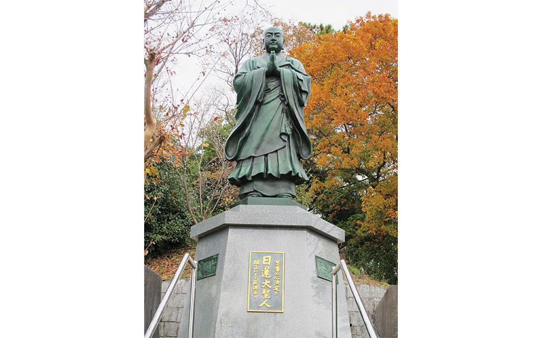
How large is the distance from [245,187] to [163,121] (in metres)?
3.94

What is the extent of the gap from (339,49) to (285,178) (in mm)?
8594

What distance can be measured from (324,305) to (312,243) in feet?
1.89

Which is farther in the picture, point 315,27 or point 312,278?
point 315,27

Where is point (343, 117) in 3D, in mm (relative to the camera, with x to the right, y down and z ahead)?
(1642, -1169, 13359)

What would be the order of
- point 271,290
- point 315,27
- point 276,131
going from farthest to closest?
point 315,27
point 276,131
point 271,290

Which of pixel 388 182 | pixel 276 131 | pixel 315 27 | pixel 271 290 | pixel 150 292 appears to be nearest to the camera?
pixel 271 290

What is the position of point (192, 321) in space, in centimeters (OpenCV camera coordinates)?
(-63, 122, 468)

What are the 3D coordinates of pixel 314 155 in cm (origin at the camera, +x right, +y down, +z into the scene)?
(105, -34, 1435)

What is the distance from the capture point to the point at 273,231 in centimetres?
538

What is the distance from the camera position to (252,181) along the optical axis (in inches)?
230

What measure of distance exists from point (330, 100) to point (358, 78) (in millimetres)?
830

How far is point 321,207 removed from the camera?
559 inches

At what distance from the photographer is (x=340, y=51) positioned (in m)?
13.8

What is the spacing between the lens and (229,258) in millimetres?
5234

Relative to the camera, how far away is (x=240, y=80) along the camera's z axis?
20.1ft

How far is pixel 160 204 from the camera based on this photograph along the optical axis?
532 inches

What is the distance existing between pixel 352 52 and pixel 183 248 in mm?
6117

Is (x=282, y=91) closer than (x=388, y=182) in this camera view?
Yes

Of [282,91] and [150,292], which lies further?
[150,292]

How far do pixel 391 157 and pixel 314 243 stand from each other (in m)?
8.14

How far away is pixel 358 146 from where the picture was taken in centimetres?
1308

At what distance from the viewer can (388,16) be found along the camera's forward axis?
1406 centimetres
